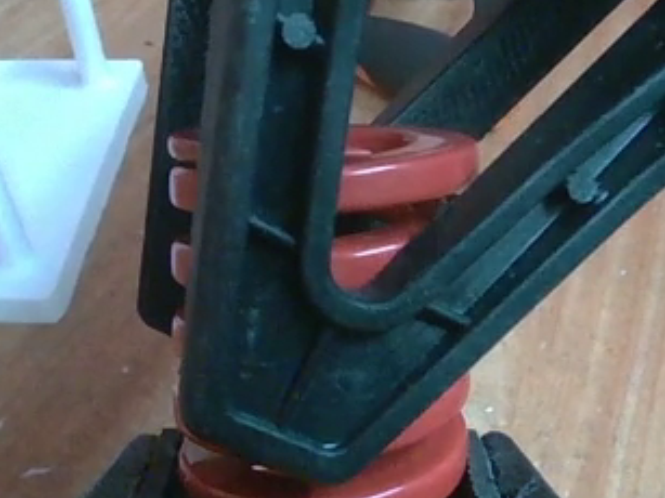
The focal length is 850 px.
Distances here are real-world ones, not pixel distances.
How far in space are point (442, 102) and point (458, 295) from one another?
1.74 inches

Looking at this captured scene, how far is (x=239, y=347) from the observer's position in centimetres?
6.2

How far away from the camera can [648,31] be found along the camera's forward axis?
69mm

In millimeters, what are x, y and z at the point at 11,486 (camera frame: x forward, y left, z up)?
(287, 108, -79)

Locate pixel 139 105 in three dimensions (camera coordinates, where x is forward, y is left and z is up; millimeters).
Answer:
(423, 98, 73)

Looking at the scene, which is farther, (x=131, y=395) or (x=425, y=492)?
(x=131, y=395)

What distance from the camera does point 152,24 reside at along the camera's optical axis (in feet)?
1.572

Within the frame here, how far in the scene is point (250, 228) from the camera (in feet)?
0.197

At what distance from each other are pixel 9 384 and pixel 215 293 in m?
0.282

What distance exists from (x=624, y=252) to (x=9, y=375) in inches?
9.69

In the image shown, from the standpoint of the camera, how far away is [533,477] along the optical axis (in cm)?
8.0

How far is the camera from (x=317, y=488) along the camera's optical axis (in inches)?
2.94

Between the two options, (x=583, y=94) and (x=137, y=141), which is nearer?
(x=583, y=94)

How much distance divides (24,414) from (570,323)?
0.668 feet

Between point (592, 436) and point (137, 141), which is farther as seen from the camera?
point (137, 141)

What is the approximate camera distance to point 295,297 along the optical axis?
62 mm

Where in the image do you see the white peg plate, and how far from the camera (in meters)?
(42, 232), 0.347 meters

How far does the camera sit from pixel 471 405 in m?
0.302
